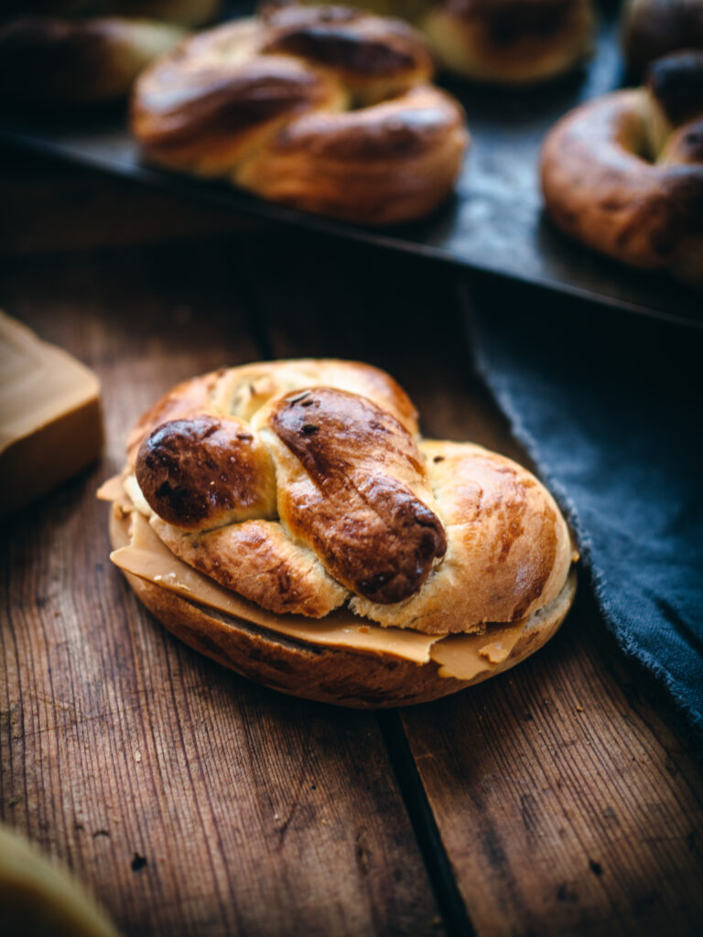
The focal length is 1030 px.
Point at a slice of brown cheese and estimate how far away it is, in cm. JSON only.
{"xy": [301, 628], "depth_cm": 23.6}
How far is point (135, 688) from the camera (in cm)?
25.7
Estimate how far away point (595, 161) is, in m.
0.323
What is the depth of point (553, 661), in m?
0.264
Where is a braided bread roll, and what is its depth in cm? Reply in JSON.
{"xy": [335, 536], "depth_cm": 23.4}
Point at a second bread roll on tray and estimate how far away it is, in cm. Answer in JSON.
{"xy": [308, 114], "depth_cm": 34.0}
